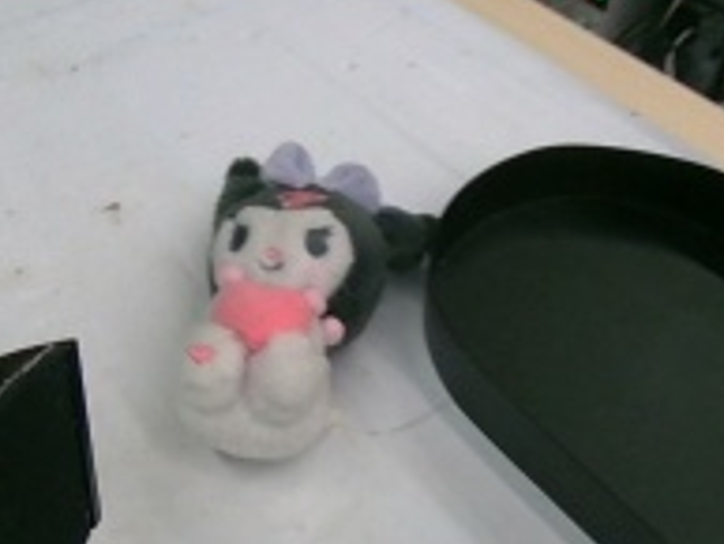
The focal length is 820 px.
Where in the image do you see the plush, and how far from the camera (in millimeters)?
(283, 309), 250 millimeters

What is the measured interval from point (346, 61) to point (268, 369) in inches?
9.76

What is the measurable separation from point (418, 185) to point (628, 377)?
131mm

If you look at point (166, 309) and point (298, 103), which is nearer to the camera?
point (166, 309)

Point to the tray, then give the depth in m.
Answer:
(632,343), 0.312 m

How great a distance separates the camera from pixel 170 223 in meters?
0.352

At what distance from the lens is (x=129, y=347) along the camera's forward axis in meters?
0.305

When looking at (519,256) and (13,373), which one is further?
(519,256)

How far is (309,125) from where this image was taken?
1.322 ft

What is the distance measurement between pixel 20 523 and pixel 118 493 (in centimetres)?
20.0

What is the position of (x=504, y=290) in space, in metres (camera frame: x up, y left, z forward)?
(-0.008, -0.058, 0.330)

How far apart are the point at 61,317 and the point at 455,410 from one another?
0.505ft

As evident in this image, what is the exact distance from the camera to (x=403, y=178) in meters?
0.379

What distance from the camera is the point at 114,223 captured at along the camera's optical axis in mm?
351

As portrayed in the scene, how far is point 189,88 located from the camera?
422mm

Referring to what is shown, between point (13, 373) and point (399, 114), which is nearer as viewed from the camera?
point (13, 373)

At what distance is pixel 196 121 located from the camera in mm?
403

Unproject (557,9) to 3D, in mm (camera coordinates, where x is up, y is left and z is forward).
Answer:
(541, -405, 1730)

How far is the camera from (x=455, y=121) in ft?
1.347
